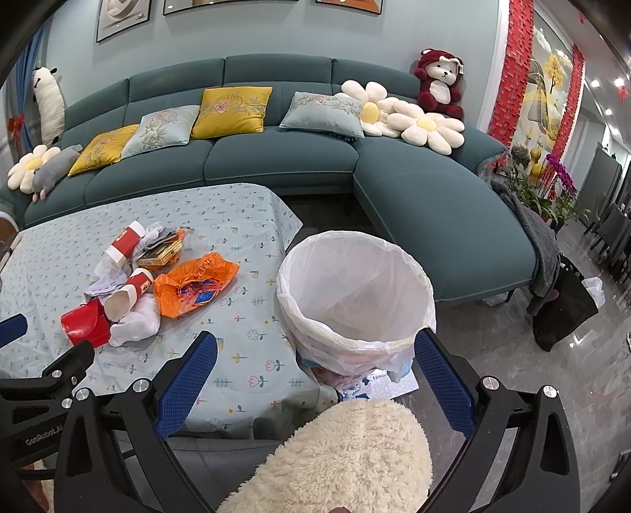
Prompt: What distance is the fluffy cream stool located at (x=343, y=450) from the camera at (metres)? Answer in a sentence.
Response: In camera coordinates, the fluffy cream stool located at (x=343, y=450) has a depth of 0.158 metres.

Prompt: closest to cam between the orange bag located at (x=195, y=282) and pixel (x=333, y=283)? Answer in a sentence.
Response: In this photo, of the orange bag located at (x=195, y=282) and pixel (x=333, y=283), the one closer to the camera is the orange bag located at (x=195, y=282).

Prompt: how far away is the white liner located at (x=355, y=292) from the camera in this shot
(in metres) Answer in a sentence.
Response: Measured from the camera, the white liner located at (x=355, y=292) is 0.537 metres away.

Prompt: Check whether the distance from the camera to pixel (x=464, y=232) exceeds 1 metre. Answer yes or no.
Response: no

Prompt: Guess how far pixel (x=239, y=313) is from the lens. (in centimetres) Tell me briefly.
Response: The depth of pixel (x=239, y=313) is 34.3 centimetres.

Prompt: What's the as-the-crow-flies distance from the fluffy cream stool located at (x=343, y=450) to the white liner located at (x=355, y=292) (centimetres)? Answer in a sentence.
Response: The segment joining the fluffy cream stool located at (x=343, y=450) and the white liner located at (x=355, y=292) has a length of 39.5 centimetres.

